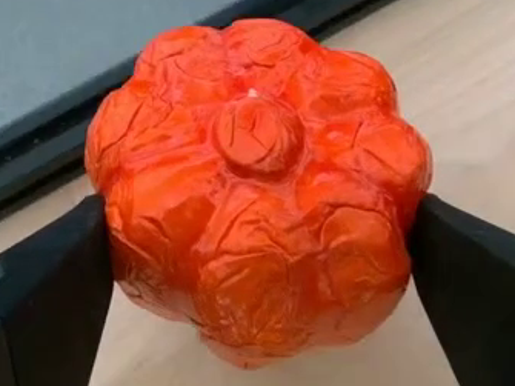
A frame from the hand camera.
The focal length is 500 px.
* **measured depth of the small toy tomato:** 0.087 metres
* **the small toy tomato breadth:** 0.062 metres
